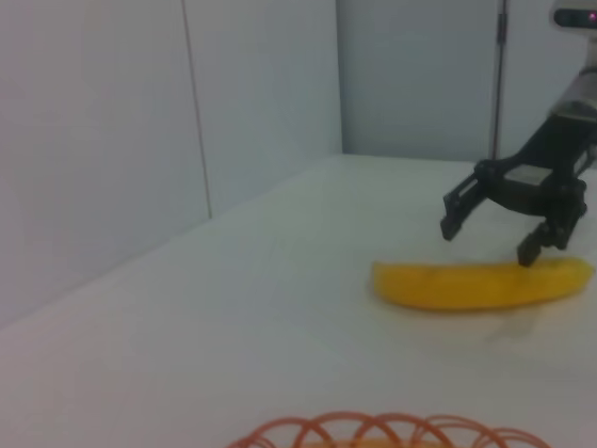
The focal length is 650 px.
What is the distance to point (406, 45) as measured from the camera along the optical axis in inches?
41.96

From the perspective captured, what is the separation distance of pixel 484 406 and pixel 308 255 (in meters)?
0.304

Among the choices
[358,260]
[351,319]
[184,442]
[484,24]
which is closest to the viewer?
[184,442]

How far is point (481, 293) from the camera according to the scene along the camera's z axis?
55.6cm

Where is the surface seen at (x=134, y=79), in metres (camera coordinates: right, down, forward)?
(-0.177, -0.157, 0.707)

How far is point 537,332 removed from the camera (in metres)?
0.526

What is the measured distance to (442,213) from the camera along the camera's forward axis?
0.801 m

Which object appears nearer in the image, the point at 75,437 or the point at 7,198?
the point at 75,437

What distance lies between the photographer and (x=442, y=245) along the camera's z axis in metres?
0.706

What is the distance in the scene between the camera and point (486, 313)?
1.832 ft

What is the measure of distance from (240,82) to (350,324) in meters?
0.443

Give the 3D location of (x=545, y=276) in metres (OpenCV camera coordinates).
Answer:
(0.214, 0.046, 0.567)

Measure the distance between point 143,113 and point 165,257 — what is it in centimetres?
16.2

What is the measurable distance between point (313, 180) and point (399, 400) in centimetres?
56.1

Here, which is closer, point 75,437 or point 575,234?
point 75,437

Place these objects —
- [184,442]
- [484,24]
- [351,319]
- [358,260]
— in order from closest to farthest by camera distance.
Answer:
1. [184,442]
2. [351,319]
3. [358,260]
4. [484,24]

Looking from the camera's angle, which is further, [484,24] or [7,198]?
[484,24]

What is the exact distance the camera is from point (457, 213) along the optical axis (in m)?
0.570

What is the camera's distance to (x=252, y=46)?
89.2 centimetres

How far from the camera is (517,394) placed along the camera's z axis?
45.1cm

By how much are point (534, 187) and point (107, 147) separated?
1.393 ft

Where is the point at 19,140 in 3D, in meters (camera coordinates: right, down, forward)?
(-0.252, -0.076, 0.593)

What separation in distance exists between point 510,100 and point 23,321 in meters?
0.762
